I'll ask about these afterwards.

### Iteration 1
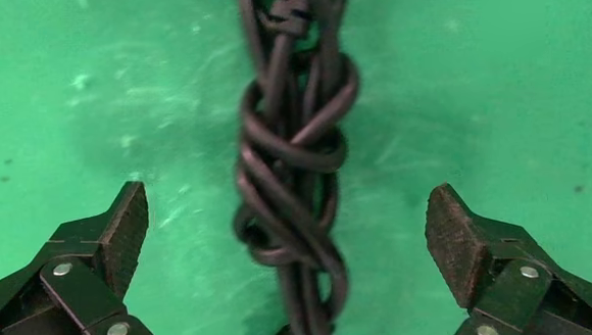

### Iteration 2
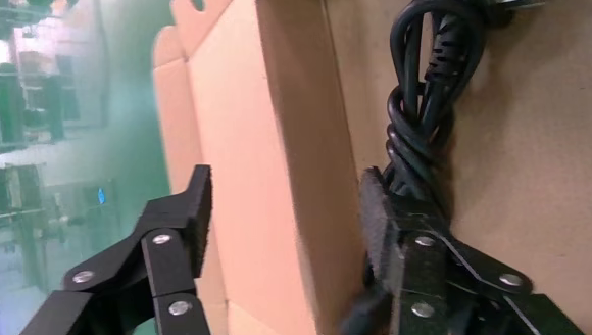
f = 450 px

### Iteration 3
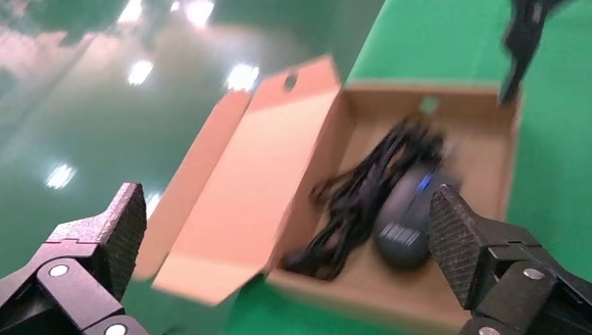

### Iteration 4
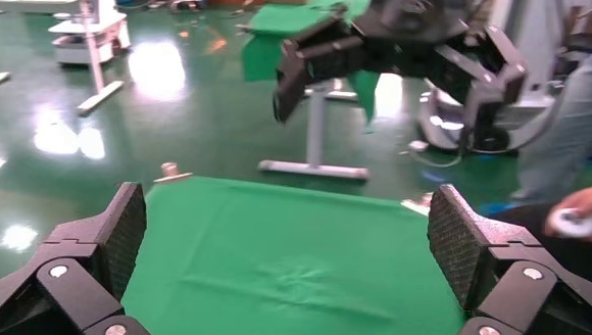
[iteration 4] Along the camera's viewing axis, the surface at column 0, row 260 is one thousand seven hundred thirteen millimetres out.
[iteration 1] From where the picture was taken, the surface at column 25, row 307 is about ninety-seven millimetres away.
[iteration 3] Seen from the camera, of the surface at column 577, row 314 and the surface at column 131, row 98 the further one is the surface at column 131, row 98.
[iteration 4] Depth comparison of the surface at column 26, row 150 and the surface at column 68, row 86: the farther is the surface at column 68, row 86.
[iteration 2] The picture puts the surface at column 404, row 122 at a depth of two hundred twenty-five millimetres.
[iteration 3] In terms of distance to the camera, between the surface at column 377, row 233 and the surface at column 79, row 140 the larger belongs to the surface at column 79, row 140.
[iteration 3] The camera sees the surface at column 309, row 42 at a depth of one thousand nine hundred three millimetres.
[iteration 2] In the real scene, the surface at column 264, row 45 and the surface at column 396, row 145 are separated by ninety-three millimetres, point to point.
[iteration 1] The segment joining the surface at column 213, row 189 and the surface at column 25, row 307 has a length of ninety-five millimetres.
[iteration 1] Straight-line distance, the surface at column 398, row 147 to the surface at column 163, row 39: one hundred two millimetres.
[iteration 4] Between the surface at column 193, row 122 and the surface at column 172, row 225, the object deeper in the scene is the surface at column 193, row 122.
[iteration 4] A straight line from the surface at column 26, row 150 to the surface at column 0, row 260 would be eight hundred sixty-nine millimetres long.
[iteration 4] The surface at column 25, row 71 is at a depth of three thousand two hundred fifty-eight millimetres.
